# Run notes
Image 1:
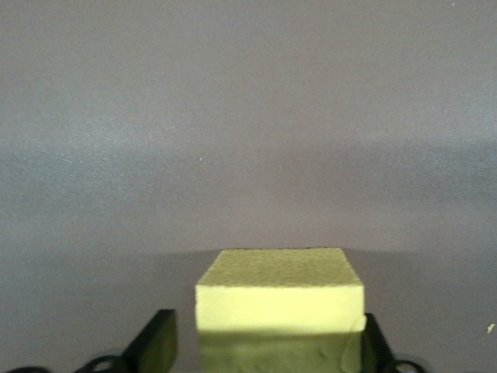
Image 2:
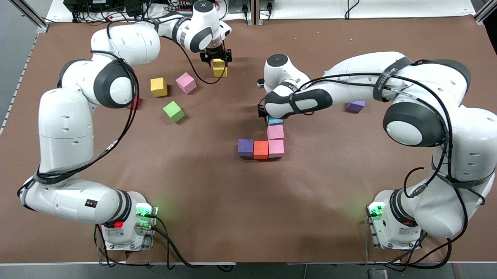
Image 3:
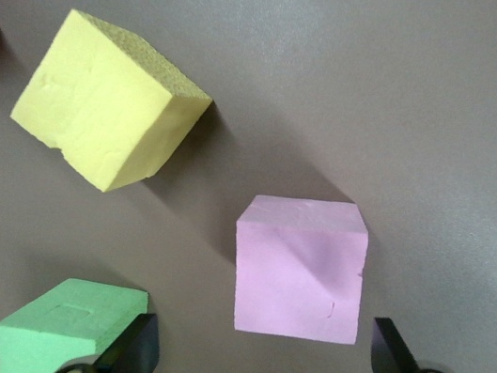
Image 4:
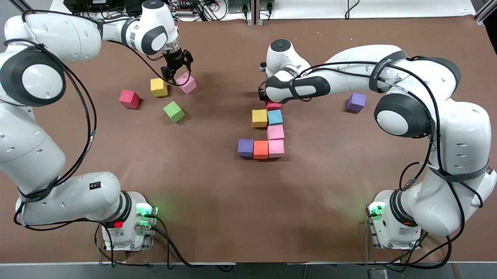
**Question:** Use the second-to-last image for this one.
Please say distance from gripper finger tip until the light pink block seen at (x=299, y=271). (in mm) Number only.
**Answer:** 34

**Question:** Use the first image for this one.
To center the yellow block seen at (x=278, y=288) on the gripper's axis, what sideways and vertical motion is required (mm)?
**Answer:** 7 to the right; 34 up

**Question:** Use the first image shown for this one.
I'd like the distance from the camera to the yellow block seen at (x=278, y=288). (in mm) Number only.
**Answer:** 128

